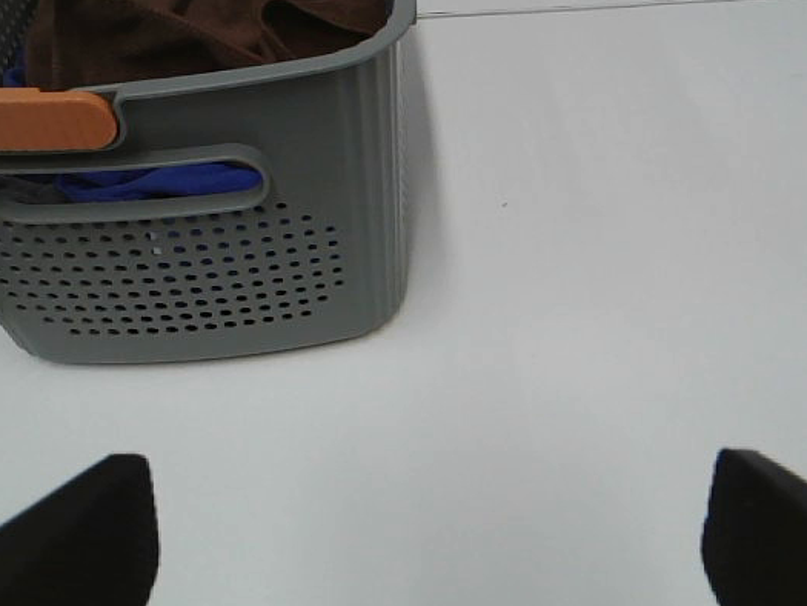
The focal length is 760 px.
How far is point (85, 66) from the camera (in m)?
0.450
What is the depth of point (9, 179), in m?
0.326
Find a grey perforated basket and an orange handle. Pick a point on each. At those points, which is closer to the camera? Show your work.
Grey perforated basket: pixel (249, 262), depth ≈ 37.4 cm
Orange handle: pixel (25, 120), depth ≈ 28.8 cm
Comparison: 28.8 < 37.4
Answer: orange handle
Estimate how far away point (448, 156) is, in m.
0.557
